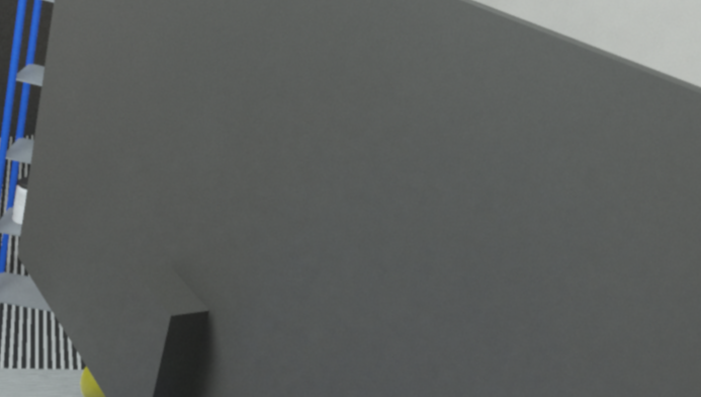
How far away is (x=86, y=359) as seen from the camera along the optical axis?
612 mm

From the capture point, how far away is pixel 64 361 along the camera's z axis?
226.4 centimetres

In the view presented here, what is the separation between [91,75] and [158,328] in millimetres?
229

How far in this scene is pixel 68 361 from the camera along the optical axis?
7.444 ft

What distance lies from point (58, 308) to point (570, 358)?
0.495 meters

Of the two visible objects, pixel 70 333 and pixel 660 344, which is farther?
pixel 70 333

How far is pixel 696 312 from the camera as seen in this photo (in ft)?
0.802

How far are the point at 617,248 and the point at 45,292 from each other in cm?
54.7

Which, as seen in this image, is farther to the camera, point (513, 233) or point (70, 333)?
point (70, 333)

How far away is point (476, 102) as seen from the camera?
1.013ft

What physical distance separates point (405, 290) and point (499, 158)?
76 millimetres

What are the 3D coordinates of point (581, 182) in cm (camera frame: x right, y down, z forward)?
(8.0, -0.5, 27.4)

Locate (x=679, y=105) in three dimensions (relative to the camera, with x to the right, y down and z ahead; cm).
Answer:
(10.3, -2.9, 24.7)

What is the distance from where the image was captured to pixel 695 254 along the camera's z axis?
244 millimetres

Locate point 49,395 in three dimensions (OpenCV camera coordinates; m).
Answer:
(-0.297, 0.194, 0.780)

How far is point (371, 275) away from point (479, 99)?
9.9 cm

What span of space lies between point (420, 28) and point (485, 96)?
47 millimetres

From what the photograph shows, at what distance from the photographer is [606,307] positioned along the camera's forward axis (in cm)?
26.8

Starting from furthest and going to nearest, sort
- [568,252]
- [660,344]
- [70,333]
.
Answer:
[70,333], [568,252], [660,344]

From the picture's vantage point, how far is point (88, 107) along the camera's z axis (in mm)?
599

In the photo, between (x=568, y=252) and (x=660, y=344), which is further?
(x=568, y=252)

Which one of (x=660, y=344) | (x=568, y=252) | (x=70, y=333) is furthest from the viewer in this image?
(x=70, y=333)

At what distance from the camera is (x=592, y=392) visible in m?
0.273
